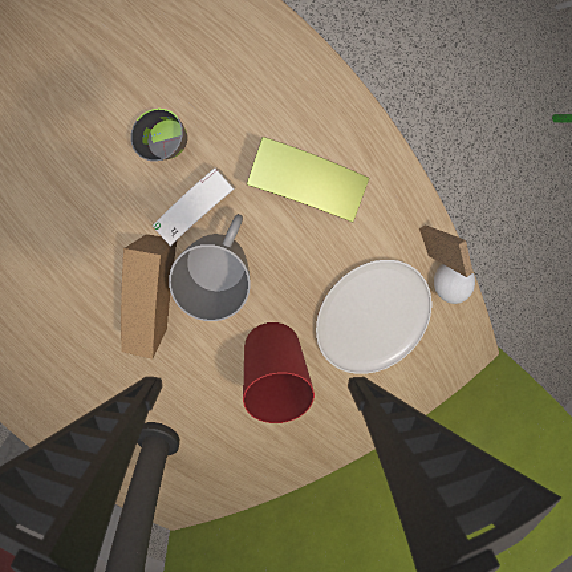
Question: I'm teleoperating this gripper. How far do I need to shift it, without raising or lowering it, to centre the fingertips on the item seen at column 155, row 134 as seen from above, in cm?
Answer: 16.6

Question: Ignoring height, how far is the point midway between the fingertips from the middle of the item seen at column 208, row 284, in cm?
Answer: 5.8

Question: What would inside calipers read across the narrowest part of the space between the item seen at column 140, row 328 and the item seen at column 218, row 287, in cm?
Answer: 1.3

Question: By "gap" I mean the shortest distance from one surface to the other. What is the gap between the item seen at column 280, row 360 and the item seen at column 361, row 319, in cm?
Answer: 2.6

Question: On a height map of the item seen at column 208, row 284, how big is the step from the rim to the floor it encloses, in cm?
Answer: 7.6

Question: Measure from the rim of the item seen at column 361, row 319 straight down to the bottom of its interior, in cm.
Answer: 1.1

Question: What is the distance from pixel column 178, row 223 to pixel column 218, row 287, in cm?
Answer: 11.3

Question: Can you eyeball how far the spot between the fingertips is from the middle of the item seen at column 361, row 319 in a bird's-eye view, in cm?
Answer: 22.7

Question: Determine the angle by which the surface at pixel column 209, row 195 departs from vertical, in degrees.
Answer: 90

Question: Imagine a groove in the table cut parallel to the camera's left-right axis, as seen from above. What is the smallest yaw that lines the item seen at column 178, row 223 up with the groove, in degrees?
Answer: 37

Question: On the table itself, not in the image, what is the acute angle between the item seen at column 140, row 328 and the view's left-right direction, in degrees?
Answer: 75

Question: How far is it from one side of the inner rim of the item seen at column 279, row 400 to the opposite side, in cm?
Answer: 8.2

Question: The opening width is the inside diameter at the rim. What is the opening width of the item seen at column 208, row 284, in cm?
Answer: 8.5

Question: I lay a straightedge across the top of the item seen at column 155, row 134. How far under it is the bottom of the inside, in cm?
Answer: 4.5

